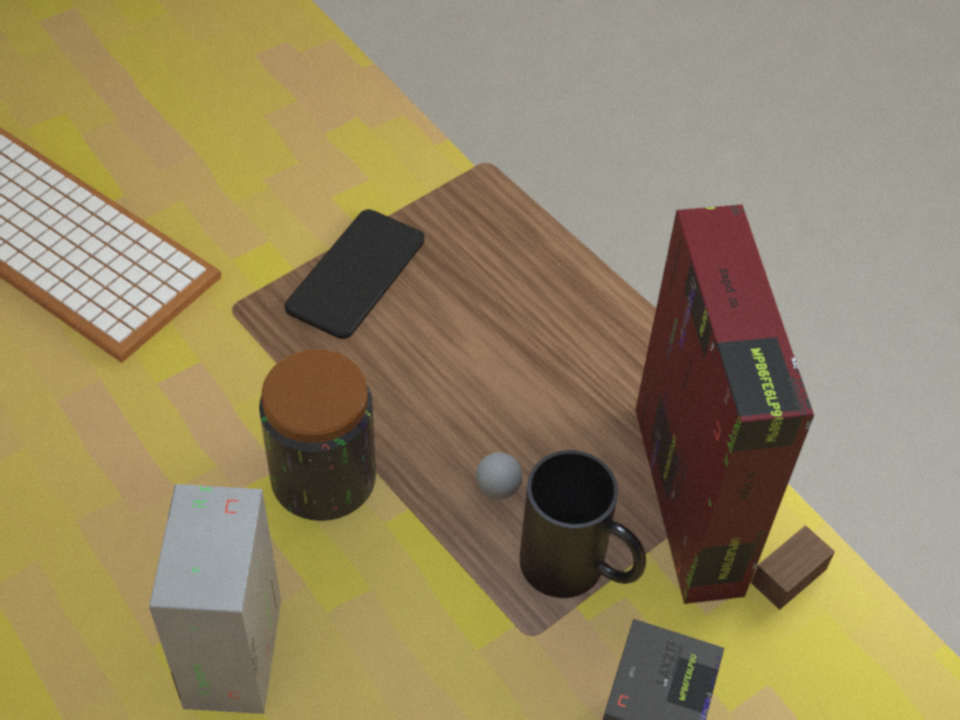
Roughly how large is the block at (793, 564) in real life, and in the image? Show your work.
Physical size ≈ 6.5 cm
Opposite edges: (762, 593), (822, 540)
Size in pixels = sqrt((822 - 762)^2 + (593 - 540)^2) = 80 px
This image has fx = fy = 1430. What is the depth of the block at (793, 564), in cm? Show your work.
Distance = focal length * physical size / size in pixels = 1430 * 6.5 / 80 = 116.2 cm
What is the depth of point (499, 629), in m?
1.143
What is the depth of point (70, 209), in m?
1.378
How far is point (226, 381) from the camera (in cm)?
128.2
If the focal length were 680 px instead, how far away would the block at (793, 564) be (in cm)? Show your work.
Distance = focal length * physical size / size in pixels = 680 * 6.5 / 80 = 55.2 cm
